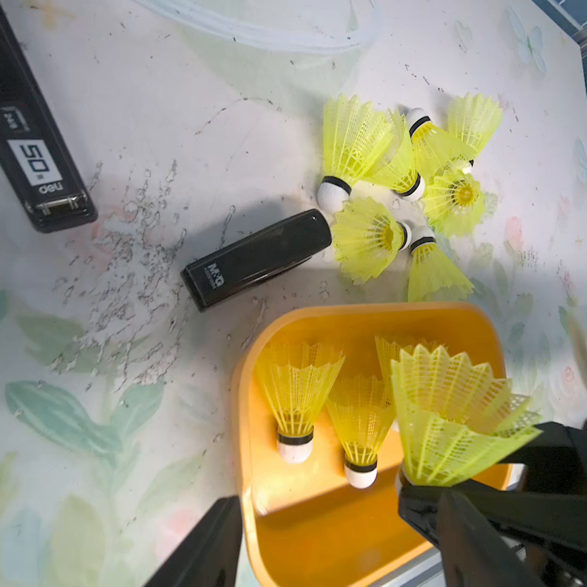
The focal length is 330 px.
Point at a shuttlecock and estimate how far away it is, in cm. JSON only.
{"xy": [357, 129], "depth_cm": 26.5}
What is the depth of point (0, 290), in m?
0.180
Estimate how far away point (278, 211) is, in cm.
27.1
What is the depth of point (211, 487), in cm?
22.5
